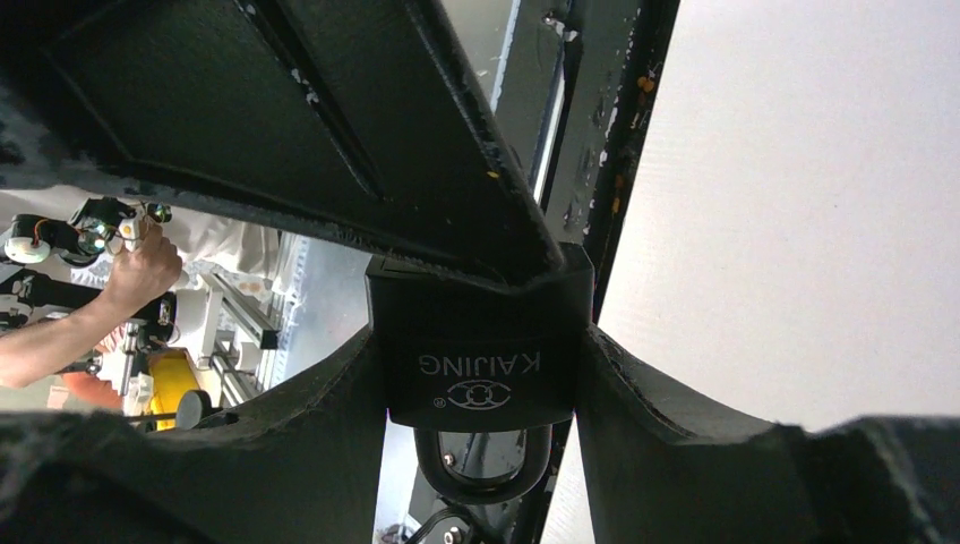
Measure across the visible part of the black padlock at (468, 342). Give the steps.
Real size ≈ 5.1 cm
Endpoints: (380, 348), (582, 335)
Size in the image = √((582 − 380)² + (348 − 335)²) = 202 px
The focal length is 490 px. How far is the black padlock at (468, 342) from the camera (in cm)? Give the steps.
Depth = focal length × real size / size in the image = 490 × 5.1 / 202 = 12.4 cm
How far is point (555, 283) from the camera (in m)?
0.115
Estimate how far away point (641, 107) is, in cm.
31.2
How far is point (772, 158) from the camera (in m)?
0.242
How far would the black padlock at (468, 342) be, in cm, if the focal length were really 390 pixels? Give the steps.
Depth = focal length × real size / size in the image = 390 × 5.1 / 202 = 9.8 cm
